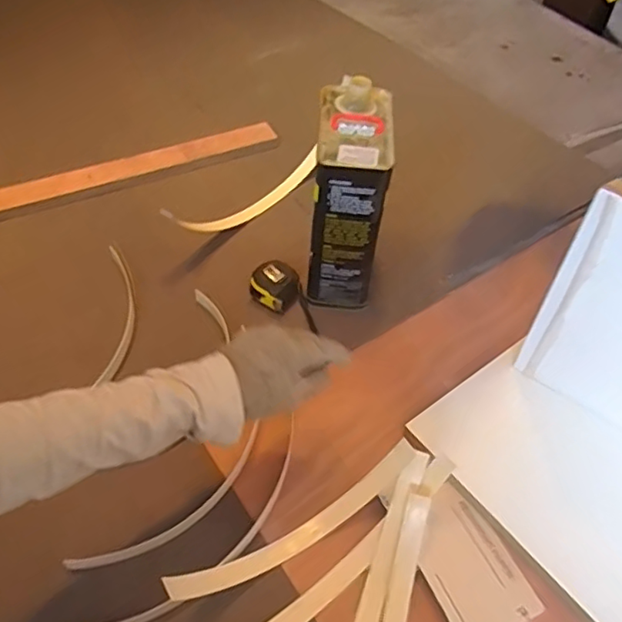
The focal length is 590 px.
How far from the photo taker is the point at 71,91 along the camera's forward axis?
1.358 metres

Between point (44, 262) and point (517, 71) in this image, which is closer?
point (44, 262)

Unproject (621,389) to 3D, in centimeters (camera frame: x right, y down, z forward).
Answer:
(38.1, 9.7, 72.2)

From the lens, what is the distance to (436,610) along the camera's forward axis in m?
0.585

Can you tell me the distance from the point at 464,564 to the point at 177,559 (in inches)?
11.80

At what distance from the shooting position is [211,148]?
1.049 m

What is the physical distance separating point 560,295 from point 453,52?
0.961 meters

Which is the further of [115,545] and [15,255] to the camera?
[15,255]

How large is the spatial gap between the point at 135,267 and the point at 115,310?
9.4cm

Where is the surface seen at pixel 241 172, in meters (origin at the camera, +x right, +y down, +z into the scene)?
(-0.124, -0.247, 1.050)

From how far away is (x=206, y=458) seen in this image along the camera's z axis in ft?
2.144

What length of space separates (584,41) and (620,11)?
0.779 m

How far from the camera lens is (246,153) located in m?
1.071

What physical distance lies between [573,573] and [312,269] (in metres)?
0.461

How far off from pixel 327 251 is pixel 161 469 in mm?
328

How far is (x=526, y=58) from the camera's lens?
1.364 meters

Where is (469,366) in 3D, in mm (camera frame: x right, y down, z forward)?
(210, 74, 777)

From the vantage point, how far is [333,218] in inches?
27.77

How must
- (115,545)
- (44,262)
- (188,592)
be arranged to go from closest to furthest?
(188,592)
(115,545)
(44,262)

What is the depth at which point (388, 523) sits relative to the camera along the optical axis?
616mm

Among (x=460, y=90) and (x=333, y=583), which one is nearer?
(x=333, y=583)

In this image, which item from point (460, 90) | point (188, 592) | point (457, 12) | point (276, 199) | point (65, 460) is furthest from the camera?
point (457, 12)

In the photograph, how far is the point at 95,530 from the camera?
0.613 metres
